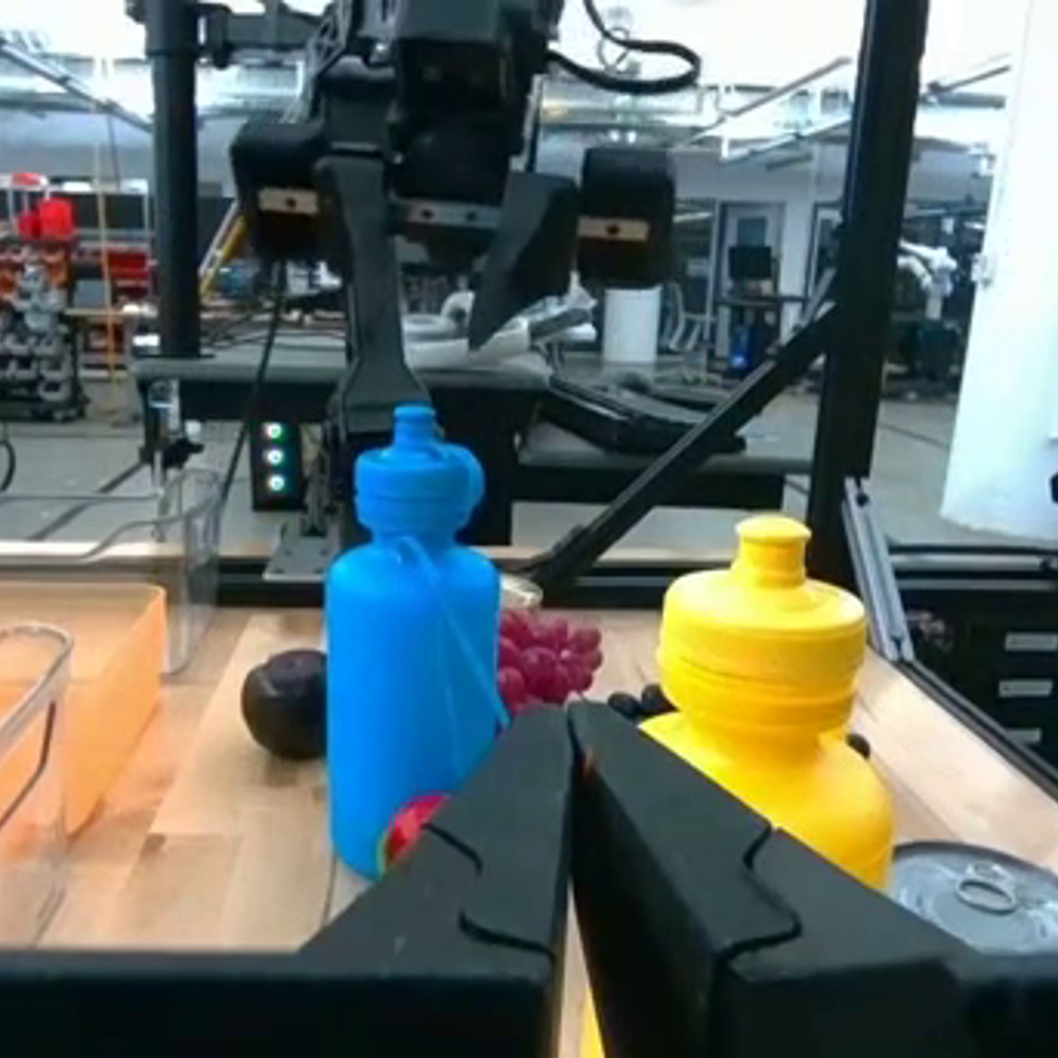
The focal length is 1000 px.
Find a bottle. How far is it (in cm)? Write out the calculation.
Location: (411, 646)
Opposite edges: (328, 644), (498, 641)
Apparent span = sqrt((498 - 328)**2 + (644 - 641)**2) = 170 px
Physical span ~ 6.8 cm
Distance from the camera = focal length * physical span / apparent span = 1000 * 6.8 / 170 = 40.0 cm
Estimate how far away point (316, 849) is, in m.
0.453
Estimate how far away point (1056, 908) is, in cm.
36.4
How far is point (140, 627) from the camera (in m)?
0.546
